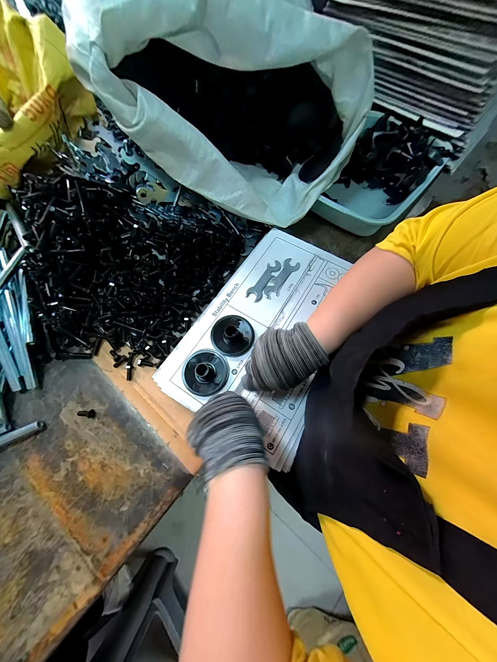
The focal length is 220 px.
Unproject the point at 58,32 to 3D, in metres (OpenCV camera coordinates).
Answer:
(-0.323, -0.509, 0.372)

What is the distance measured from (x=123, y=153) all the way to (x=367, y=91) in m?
0.43

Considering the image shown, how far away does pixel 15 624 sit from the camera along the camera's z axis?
0.28 metres

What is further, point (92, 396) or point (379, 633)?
point (92, 396)

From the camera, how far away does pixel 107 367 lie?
0.39 meters

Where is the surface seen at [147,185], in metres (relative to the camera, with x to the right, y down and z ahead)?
(-0.192, -0.277, 0.413)

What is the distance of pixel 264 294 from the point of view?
39.9cm

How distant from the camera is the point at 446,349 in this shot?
163mm

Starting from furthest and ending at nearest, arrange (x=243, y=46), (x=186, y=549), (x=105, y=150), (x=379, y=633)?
(x=186, y=549)
(x=105, y=150)
(x=243, y=46)
(x=379, y=633)

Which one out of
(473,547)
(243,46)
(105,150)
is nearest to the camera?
(473,547)

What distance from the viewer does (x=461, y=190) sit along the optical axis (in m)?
1.03

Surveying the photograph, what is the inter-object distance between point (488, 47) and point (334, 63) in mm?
302

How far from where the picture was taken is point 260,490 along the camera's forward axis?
0.20 metres

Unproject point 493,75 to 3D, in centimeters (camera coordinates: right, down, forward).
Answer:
(46.5, -48.5, 41.3)

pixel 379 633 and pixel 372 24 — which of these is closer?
pixel 379 633

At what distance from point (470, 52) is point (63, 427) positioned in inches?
38.59

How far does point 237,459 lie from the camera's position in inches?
7.97

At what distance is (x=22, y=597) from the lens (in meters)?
0.29

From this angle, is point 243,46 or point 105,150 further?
point 105,150

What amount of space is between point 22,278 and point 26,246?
7.9cm

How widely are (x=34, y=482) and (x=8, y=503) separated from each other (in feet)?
0.14

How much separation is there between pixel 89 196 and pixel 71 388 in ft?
1.07

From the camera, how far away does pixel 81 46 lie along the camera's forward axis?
292 millimetres
